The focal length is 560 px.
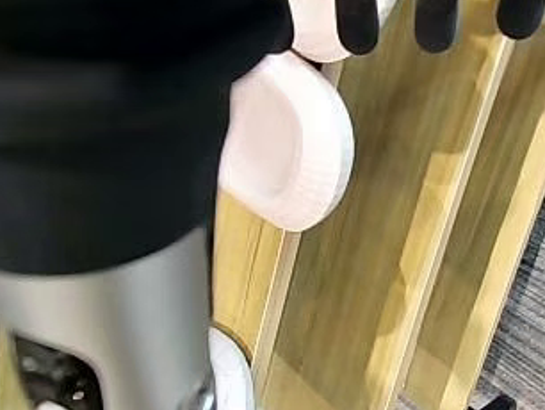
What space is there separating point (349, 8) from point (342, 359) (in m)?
0.414

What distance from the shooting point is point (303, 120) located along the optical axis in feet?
0.915

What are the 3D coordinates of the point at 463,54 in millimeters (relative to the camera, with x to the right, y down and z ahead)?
(144, -113, 398)

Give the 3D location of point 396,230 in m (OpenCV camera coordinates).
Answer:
(0.104, 0.022, 0.460)

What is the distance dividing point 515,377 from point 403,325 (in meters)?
0.301

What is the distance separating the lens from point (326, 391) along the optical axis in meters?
0.536

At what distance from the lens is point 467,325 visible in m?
0.614

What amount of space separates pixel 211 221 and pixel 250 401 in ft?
0.952

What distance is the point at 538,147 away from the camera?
0.537 m

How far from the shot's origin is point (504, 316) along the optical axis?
686mm

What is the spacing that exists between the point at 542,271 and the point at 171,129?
0.677m

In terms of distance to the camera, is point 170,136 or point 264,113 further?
point 264,113

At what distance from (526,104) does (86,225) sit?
56.1 cm

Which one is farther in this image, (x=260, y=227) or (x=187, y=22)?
(x=260, y=227)

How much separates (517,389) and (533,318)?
0.310 feet

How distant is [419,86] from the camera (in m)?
0.422

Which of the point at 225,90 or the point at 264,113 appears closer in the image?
the point at 225,90

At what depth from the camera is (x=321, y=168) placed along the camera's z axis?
0.273 meters

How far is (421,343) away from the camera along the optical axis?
652 millimetres

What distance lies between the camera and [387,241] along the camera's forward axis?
46.8 centimetres

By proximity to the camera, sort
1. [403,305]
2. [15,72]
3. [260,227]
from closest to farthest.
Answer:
[15,72] < [260,227] < [403,305]

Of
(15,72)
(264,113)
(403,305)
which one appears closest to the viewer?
(15,72)

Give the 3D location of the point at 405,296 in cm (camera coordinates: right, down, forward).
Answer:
(11.3, 7.7, 46.7)
